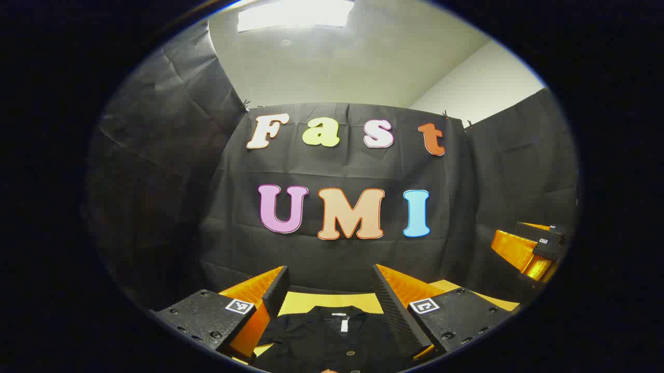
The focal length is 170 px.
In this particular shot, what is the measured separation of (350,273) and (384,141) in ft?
2.814

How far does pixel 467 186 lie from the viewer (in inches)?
27.35

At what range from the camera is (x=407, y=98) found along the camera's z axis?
6.797 feet

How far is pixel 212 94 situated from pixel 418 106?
2751mm

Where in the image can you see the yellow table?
(310,302)

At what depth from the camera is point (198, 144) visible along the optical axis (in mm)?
638

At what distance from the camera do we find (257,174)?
0.925 meters

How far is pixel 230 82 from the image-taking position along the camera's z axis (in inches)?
26.11

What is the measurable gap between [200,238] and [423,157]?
1.475 meters

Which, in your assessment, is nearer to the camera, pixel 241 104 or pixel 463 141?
pixel 463 141

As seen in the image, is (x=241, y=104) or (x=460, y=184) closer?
(x=460, y=184)

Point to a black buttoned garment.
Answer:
(332, 340)

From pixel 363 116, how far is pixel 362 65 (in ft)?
4.601

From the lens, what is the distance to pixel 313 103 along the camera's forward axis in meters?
1.075

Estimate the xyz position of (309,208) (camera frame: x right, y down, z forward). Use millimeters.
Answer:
(-111, 116, 826)

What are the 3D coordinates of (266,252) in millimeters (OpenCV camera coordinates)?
(-351, 395, 781)

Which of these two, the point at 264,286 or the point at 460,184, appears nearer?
the point at 264,286

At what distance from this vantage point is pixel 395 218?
0.791 m

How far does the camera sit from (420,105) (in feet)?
6.711
